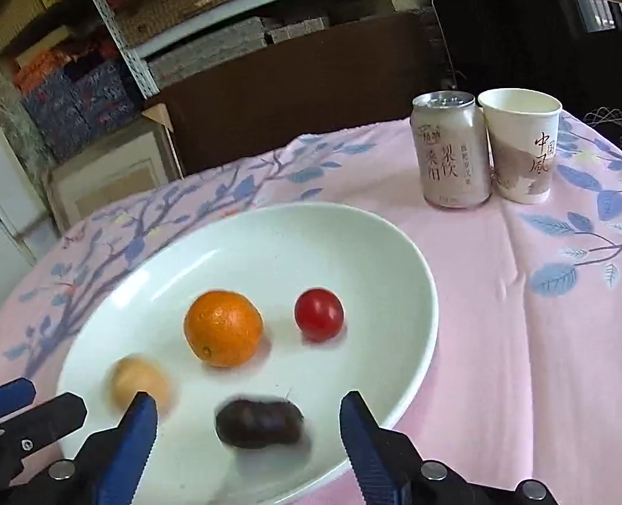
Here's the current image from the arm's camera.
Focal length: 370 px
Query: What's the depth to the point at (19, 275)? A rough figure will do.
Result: 110 cm.
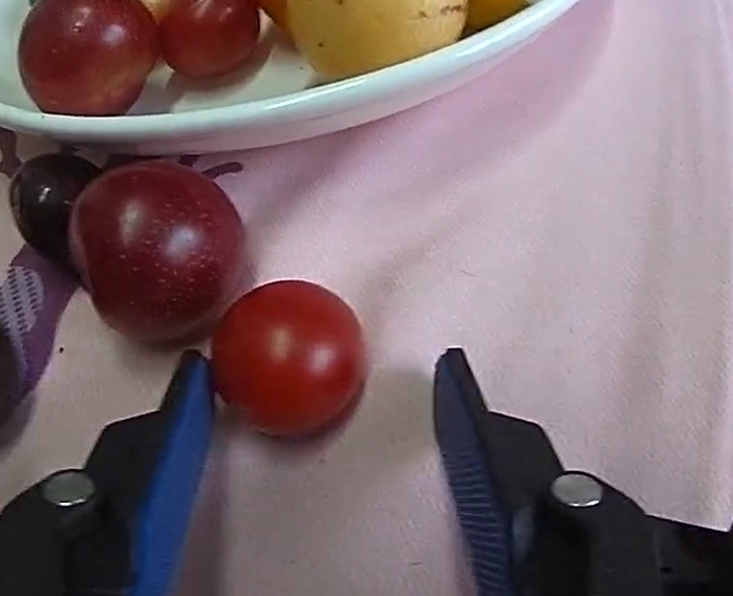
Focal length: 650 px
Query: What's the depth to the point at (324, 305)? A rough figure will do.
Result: 12 cm.
